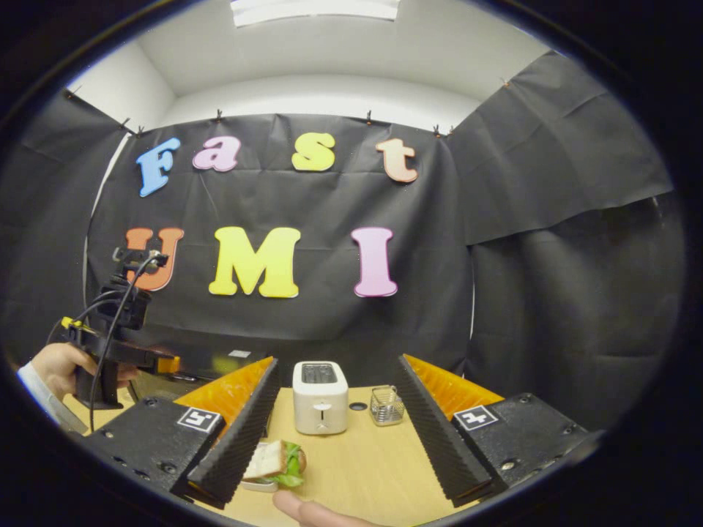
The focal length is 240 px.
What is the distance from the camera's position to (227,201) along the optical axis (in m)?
0.851

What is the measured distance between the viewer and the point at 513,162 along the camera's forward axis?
0.653 meters

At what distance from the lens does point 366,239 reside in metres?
0.922

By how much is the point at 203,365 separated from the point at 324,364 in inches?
13.23

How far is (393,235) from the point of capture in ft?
3.076

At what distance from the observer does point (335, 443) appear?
39.1 cm

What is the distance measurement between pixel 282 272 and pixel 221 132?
870 mm

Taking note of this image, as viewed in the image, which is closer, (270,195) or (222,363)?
(222,363)

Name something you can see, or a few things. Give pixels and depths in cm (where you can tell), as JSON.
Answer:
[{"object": "small wire basket", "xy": [386, 406]}, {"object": "small plate", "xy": [258, 485]}, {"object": "oven", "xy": [209, 362], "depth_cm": 43.1}]

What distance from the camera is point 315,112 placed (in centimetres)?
101.2

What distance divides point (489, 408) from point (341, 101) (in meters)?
1.552

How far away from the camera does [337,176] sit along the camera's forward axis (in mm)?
964

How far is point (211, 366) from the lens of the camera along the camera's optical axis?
41.3cm

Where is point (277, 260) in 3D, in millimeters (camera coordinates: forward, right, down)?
(868, -281, -15)

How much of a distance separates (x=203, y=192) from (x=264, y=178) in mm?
285

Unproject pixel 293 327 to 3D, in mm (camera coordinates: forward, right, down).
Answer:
(822, -213, 270)

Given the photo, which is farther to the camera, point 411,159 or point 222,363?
point 411,159

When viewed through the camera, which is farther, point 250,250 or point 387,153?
point 387,153
